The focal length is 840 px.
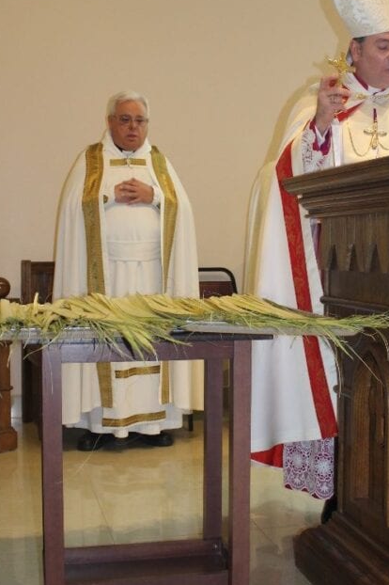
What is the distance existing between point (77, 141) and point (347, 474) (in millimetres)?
3380

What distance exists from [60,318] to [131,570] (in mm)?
777

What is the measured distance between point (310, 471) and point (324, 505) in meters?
0.24

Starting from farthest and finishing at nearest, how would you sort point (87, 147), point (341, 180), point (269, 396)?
point (87, 147) > point (269, 396) > point (341, 180)

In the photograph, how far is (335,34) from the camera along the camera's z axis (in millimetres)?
5629

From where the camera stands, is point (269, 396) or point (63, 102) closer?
point (269, 396)

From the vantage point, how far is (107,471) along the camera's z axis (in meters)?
3.89

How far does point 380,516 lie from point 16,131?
3.67 m

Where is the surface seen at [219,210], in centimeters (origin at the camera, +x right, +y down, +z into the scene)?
(16, -54, 549)

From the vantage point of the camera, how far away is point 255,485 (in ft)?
11.7

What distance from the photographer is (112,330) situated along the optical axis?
1.89 meters

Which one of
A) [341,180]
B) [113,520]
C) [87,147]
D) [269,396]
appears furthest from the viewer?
[87,147]

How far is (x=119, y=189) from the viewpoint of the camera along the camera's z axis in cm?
435

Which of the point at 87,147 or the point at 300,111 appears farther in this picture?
the point at 87,147

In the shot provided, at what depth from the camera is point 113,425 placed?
436cm

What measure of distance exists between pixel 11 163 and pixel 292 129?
2.79 meters

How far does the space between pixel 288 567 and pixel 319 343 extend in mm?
677

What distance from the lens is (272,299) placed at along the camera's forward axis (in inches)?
102

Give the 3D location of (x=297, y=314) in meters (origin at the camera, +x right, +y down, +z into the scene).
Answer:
(0.25, 0.05, 2.07)

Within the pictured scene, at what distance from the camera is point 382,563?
6.88 ft

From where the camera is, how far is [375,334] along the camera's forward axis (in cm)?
213

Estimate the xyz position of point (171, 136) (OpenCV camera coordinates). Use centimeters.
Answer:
(-15, -100, 538)

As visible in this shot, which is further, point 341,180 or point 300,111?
point 300,111
